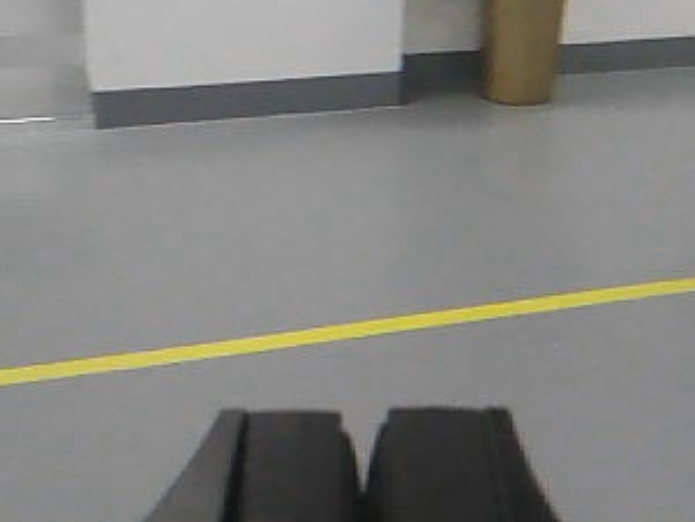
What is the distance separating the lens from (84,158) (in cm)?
300.7

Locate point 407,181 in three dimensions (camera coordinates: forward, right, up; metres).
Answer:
(2.879, 0.152, 0.200)

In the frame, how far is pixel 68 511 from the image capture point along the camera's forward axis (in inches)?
64.70

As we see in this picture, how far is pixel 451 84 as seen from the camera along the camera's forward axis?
370.0 cm

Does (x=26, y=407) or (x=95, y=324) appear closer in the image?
(x=26, y=407)

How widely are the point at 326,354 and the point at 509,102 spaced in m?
1.71

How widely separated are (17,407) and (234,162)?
122.7cm

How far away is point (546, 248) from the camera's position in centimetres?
251.6

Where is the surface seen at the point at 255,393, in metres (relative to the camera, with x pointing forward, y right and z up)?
(1.952, -0.154, -0.221)

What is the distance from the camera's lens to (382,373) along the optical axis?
2.01 meters

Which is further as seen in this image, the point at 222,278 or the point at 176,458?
the point at 222,278

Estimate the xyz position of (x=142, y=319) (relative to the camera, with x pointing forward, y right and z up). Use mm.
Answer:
(2179, -386, -110)

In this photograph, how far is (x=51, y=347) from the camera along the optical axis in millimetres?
2076

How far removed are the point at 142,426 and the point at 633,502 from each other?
753 mm

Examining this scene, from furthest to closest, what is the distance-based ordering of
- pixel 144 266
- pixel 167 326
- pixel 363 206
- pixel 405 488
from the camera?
pixel 363 206, pixel 144 266, pixel 167 326, pixel 405 488

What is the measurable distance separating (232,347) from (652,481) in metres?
0.76

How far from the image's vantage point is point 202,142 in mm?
3147

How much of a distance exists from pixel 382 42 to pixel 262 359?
5.278 ft

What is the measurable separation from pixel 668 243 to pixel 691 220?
17.1 centimetres

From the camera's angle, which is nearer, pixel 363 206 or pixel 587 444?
pixel 587 444

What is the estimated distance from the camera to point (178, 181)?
2.85 m

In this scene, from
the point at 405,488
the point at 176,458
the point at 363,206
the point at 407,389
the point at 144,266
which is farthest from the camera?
the point at 363,206

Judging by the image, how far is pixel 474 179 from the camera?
2.90 metres
